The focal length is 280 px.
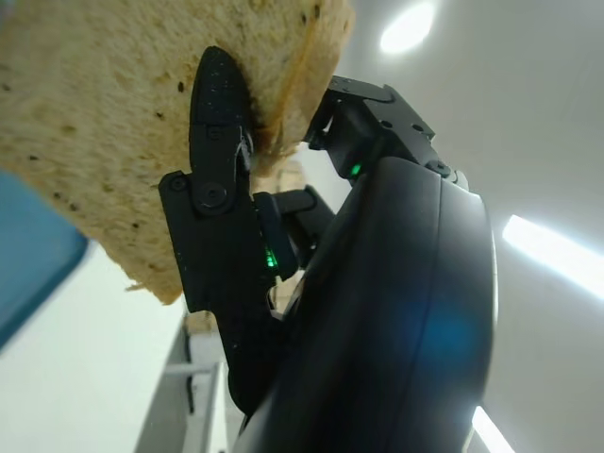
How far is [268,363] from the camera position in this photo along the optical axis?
67mm

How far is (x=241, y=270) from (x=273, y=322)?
0.015 metres

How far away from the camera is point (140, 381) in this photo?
0.405 meters

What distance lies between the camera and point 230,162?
0.256ft

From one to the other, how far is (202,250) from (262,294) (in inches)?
0.75

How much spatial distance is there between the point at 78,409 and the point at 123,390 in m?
0.099

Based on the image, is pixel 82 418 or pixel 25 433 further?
pixel 82 418

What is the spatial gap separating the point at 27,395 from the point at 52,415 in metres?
0.044

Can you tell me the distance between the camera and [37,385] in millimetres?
209

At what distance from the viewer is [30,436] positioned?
0.657ft

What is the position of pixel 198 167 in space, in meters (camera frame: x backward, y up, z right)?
(-0.076, 0.015, -0.026)

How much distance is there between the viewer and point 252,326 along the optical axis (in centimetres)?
6.9

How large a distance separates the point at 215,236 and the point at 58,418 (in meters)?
0.291

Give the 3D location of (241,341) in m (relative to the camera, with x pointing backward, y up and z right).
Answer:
(-0.068, -0.028, -0.013)

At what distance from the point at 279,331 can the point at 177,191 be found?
4.5 centimetres

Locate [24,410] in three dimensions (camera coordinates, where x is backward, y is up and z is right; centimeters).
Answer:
(-19.5, -13.4, -19.3)

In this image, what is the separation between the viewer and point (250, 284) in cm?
7.1

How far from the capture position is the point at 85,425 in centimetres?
27.5

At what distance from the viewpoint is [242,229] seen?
74mm
